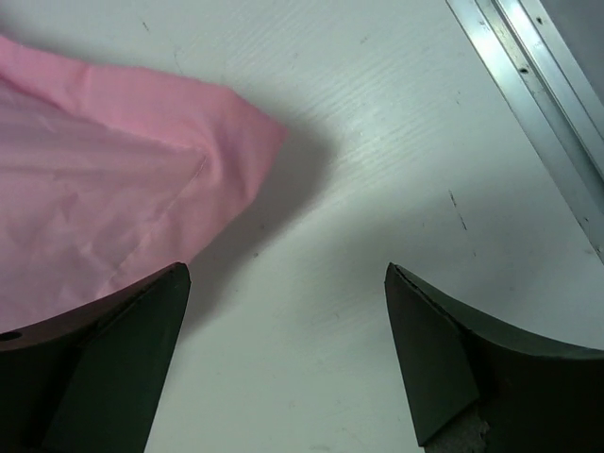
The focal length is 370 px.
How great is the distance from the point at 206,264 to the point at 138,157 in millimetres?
137

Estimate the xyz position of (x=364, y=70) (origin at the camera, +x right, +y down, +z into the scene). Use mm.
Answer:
(39, -102, 233)

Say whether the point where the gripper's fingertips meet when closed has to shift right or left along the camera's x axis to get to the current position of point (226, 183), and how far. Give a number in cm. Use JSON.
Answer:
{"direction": "left", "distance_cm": 3.0}

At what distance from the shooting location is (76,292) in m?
0.192

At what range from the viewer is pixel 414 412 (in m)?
0.115

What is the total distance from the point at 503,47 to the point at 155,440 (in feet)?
1.349

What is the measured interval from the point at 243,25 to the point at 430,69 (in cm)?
12.8

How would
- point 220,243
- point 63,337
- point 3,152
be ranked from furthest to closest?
point 220,243 > point 3,152 > point 63,337

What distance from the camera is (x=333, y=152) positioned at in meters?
0.246

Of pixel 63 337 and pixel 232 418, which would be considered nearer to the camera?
pixel 63 337

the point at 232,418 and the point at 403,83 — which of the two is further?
the point at 232,418

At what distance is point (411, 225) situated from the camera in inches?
9.45

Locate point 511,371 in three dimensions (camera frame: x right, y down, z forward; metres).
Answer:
(0.036, 0.024, 0.062)

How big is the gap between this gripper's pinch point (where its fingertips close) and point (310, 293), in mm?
122

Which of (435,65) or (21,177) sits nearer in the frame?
(21,177)

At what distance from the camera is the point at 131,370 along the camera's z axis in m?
0.101

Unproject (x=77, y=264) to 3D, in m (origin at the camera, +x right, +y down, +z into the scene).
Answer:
(-0.112, 0.016, 0.183)

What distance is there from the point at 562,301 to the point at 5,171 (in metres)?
0.303

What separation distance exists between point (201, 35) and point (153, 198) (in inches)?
5.93

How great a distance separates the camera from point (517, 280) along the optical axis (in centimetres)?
22.7

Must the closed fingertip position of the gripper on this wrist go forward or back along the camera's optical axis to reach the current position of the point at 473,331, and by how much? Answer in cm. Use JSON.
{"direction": "back", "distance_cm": 6.7}

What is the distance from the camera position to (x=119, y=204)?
17.3 centimetres

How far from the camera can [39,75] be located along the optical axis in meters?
0.215

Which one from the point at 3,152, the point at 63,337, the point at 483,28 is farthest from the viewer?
the point at 483,28

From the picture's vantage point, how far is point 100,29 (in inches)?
11.09

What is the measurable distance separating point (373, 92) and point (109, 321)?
204 millimetres

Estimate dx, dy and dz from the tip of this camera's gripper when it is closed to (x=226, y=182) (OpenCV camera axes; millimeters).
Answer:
(-30, -40, 24)
